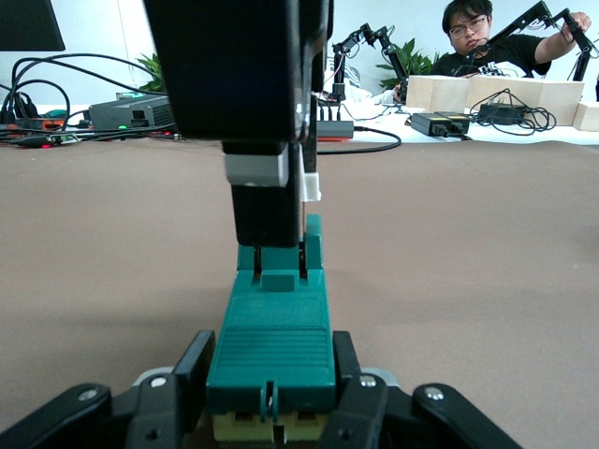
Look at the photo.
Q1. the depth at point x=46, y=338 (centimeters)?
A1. 18 centimeters.

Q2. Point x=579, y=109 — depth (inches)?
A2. 31 inches.

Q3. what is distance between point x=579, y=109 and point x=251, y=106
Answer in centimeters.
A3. 95 centimeters.

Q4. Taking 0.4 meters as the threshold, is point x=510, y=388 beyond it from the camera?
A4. No.

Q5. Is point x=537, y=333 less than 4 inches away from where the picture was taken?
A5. No.

